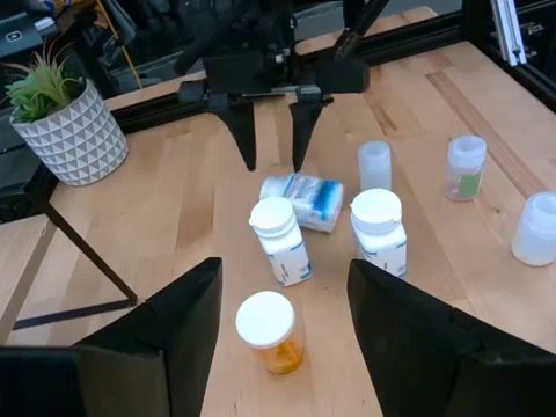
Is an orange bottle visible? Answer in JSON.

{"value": true}

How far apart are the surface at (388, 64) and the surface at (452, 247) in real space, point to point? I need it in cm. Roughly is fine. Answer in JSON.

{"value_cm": 39}

